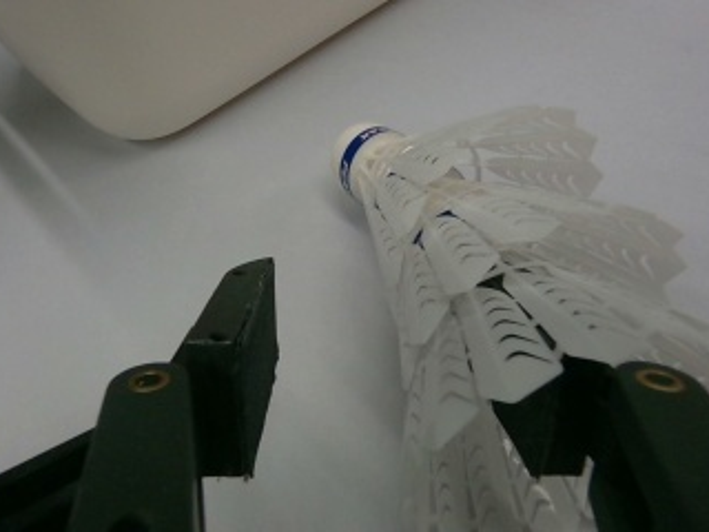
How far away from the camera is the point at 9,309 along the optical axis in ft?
0.525

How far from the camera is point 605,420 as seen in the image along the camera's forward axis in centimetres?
6.8

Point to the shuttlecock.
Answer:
(486, 275)

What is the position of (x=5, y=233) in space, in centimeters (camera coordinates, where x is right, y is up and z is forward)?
(-13.8, 1.3, 18.3)

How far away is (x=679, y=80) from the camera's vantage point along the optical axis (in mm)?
192

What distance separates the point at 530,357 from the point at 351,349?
2.87 inches

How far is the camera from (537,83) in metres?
0.201

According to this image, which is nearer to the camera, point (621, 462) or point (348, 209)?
point (621, 462)

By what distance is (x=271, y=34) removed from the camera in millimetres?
204

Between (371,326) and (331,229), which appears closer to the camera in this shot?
(371,326)

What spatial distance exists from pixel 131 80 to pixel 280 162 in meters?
0.063

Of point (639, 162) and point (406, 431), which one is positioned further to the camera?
point (639, 162)

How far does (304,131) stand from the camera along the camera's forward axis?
200mm

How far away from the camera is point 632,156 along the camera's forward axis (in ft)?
0.560

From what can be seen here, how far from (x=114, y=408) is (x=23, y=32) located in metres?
0.189

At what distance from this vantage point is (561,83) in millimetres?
200

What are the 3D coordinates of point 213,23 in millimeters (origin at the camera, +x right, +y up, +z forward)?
(-54, 93, 182)

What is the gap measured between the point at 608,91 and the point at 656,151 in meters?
0.037
